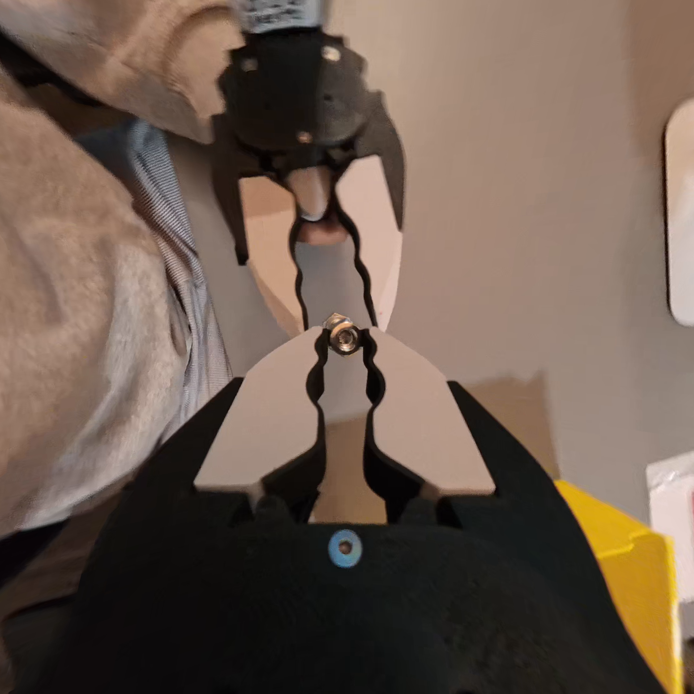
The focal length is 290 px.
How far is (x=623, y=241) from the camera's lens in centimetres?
31.0

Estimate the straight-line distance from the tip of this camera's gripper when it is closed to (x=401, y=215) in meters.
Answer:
0.070

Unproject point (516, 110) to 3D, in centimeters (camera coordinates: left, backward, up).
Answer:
(-16.3, -28.0, 22.8)

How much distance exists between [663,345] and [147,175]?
61.6 centimetres

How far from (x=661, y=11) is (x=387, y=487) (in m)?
0.500

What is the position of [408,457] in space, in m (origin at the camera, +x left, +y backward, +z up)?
(-0.015, -0.071, -0.027)

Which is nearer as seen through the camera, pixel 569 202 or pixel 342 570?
pixel 342 570

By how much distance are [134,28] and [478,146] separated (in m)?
0.280

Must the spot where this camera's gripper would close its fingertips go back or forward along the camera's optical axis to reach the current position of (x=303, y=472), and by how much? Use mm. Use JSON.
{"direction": "back", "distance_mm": 75}

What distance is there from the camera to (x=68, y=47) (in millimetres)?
193

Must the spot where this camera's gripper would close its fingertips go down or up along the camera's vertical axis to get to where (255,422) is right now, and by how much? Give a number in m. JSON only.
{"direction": "down", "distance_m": 0.028}

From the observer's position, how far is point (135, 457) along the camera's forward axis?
0.939 ft

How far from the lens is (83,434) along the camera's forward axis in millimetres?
257

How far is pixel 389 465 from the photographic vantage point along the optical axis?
0.069 metres

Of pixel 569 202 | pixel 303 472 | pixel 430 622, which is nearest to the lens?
pixel 430 622

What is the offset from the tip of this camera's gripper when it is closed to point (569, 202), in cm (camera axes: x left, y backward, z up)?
(-22.9, -15.3, 14.1)

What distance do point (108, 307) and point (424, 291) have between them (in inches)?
10.97

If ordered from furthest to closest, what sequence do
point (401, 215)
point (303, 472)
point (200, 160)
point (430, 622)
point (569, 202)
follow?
point (569, 202) > point (200, 160) > point (401, 215) > point (303, 472) > point (430, 622)

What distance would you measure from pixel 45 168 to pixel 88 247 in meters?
0.070

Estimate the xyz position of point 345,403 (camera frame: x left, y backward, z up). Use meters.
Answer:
(0.002, -0.312, -0.060)

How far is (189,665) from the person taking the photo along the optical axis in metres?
0.038

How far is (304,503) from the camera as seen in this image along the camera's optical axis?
32.4 cm

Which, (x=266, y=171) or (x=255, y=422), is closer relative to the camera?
(x=255, y=422)

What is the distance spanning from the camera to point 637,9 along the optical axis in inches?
10.82

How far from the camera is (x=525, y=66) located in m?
0.275

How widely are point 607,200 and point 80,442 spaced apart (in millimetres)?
559

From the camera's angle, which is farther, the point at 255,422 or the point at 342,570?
the point at 255,422
